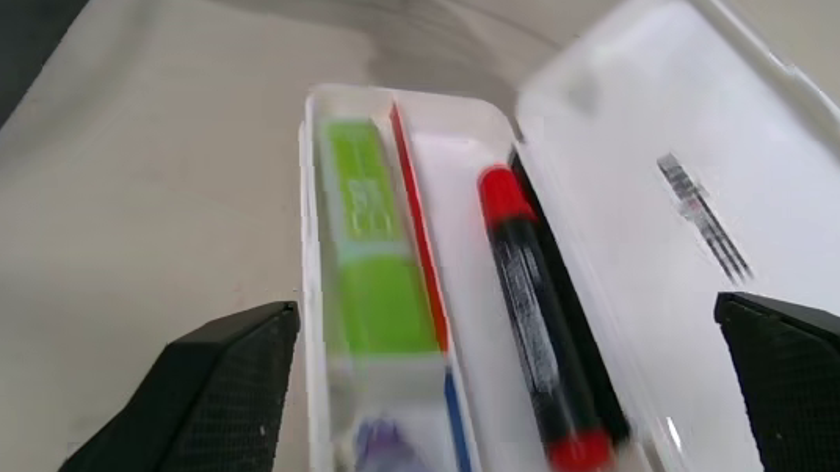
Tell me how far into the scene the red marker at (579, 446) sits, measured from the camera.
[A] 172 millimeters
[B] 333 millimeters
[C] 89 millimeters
A
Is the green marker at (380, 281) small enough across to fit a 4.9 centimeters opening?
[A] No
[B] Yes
B
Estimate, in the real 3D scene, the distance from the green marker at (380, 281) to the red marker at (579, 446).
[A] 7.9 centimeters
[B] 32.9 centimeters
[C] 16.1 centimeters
A
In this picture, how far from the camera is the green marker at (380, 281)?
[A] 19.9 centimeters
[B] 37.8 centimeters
A
